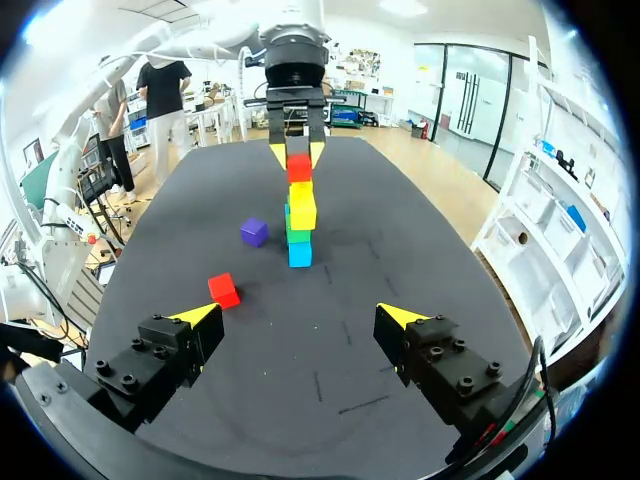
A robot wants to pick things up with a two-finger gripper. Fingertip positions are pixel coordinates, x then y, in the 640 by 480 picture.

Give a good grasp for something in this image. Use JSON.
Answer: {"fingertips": [[243, 248], [269, 227]]}

